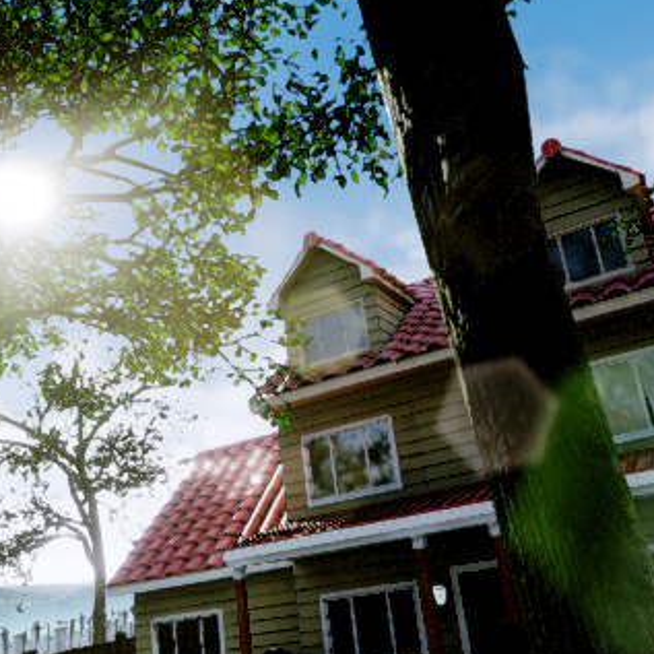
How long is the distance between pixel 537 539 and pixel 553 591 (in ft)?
0.62

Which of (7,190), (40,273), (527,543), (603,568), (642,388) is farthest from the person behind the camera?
(40,273)

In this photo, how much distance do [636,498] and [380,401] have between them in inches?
196

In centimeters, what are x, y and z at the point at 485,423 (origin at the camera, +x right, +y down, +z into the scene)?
(64, 39, 257)

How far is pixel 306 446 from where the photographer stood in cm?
1299

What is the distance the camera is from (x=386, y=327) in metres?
13.1

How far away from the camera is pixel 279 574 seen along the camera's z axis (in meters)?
13.6

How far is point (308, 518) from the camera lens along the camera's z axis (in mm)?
12330

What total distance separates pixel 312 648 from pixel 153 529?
20.1 feet

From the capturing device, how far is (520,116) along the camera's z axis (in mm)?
2382

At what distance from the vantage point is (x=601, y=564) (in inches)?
88.0

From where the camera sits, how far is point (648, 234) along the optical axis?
12.4 meters

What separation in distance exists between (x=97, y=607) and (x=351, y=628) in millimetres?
22201

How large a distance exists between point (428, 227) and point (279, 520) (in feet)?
40.8

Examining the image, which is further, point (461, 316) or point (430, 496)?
point (430, 496)

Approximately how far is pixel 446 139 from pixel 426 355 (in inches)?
368

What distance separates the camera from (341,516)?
37.1ft

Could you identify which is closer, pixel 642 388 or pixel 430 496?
pixel 642 388

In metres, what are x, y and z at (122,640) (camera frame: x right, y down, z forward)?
(-5.63, 8.85, 18.72)

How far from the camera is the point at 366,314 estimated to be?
13.0 m

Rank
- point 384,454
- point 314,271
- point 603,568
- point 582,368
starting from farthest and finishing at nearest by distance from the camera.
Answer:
point 314,271, point 384,454, point 582,368, point 603,568

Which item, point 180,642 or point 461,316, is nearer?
point 461,316

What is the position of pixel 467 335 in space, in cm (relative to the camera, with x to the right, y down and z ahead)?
(59, 4, 268)
